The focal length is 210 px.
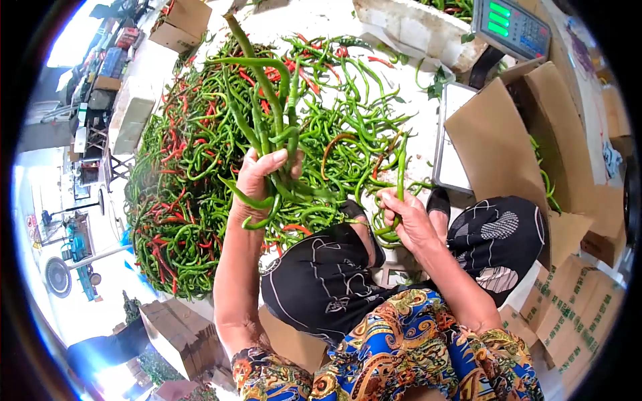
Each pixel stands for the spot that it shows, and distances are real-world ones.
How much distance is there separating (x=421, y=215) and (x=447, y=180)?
278 mm

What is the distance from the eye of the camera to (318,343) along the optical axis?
52.8 centimetres

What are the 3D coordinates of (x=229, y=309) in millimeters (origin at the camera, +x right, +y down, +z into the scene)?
(-154, 171, 268)

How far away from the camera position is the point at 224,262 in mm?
280

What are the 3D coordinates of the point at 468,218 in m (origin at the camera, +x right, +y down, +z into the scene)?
(0.316, 0.036, 0.379)

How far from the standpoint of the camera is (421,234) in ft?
1.007

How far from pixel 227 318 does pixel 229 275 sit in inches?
3.09

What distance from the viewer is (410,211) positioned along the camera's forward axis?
314 millimetres

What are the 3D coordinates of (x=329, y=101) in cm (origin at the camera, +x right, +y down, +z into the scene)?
(0.8, -34.4, 64.2)

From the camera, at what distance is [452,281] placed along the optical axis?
0.289 m

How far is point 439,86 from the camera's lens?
474 millimetres

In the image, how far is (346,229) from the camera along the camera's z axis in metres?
0.522

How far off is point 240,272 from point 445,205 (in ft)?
1.890

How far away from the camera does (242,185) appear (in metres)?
0.271

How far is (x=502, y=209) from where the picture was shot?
0.786 feet

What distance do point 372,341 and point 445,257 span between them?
180 millimetres

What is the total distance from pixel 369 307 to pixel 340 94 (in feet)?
2.059

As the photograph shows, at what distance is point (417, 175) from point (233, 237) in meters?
0.556
